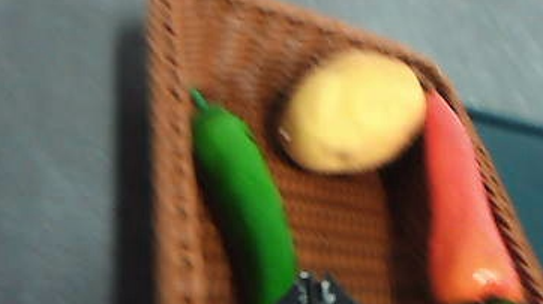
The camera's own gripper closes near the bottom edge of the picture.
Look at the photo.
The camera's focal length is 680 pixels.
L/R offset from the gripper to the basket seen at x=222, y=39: left 5 cm
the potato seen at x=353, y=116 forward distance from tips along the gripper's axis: 22 cm
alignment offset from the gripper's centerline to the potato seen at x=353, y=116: right 2 cm, down 3 cm
